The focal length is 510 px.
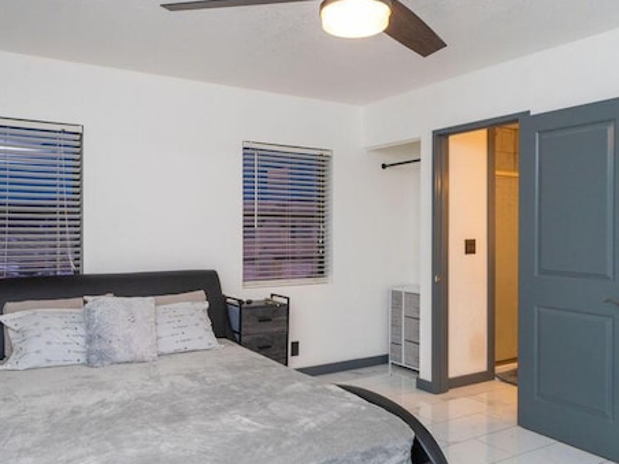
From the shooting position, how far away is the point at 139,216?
4.01m

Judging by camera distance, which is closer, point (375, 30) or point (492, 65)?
point (375, 30)

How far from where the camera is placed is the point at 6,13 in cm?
286

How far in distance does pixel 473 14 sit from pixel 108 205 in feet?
9.37

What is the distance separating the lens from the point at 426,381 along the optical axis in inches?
179

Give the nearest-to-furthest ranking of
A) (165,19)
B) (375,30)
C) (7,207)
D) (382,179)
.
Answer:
(375,30), (165,19), (7,207), (382,179)

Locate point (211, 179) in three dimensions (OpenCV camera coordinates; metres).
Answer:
(-0.85, -0.45, 4.36)

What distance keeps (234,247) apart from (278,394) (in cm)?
222

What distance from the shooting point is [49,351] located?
2959 mm

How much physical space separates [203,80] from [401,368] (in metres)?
3.39

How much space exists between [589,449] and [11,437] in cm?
328

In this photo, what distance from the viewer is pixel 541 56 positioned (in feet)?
11.9

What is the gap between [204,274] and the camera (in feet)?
13.3

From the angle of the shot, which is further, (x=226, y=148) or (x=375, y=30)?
(x=226, y=148)

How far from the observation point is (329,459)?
192 cm

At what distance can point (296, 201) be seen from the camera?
16.3ft

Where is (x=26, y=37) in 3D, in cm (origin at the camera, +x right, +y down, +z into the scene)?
(-184, -127, 323)

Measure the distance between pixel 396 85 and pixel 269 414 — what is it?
10.5 ft

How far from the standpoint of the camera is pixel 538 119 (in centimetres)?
358

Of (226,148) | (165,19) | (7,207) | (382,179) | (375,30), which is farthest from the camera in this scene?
(382,179)

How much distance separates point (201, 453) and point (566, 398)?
268 centimetres

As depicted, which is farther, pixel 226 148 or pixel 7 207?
pixel 226 148

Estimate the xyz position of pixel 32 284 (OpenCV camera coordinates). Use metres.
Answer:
(-1.87, 0.35, 3.37)
